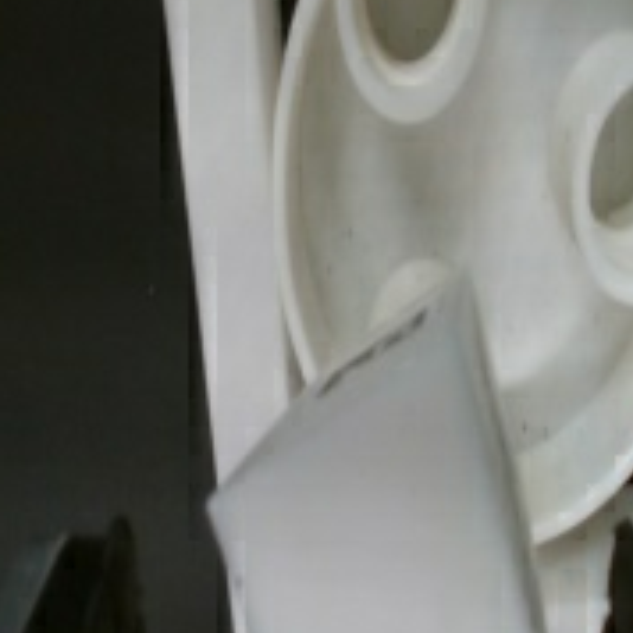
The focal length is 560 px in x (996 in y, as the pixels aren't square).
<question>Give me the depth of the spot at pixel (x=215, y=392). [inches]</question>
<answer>roughly 5.9 inches</answer>
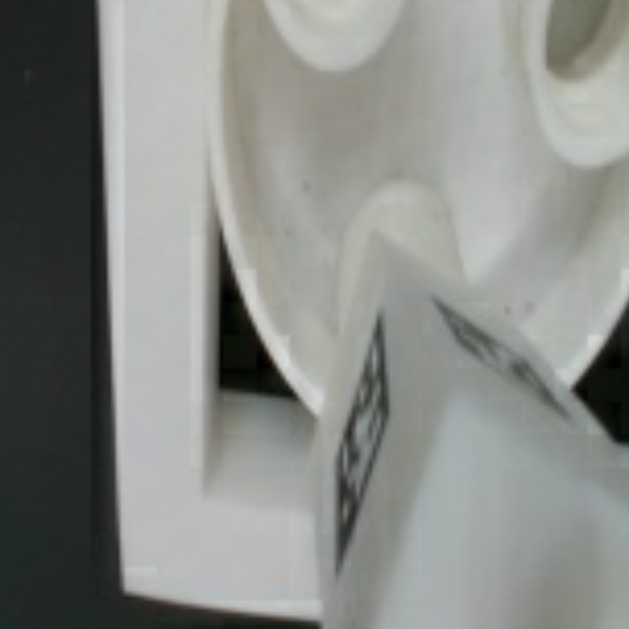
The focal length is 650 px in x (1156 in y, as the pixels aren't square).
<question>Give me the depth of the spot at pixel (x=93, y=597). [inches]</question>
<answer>roughly 8.3 inches</answer>
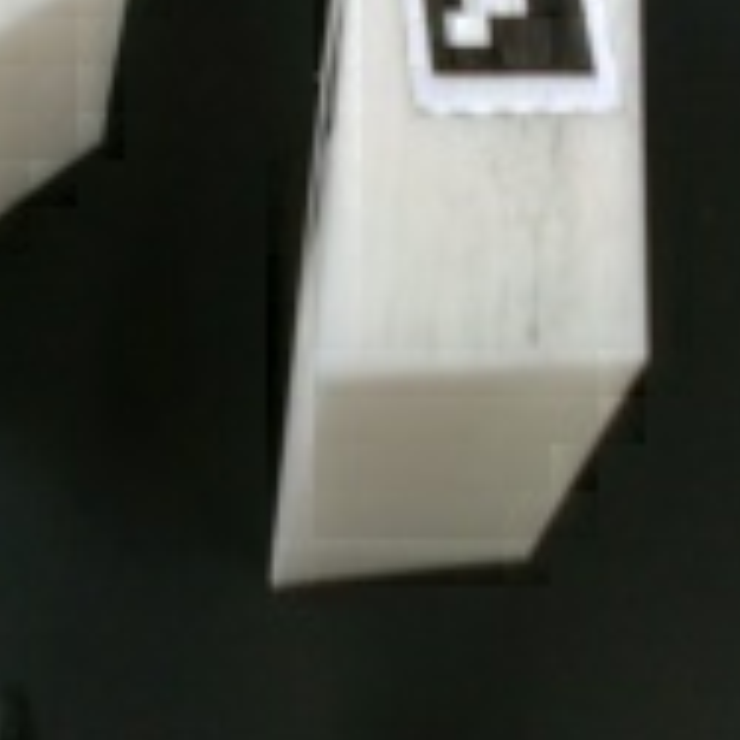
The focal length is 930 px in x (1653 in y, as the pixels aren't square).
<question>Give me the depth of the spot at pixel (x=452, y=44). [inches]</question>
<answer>roughly 4.0 inches</answer>
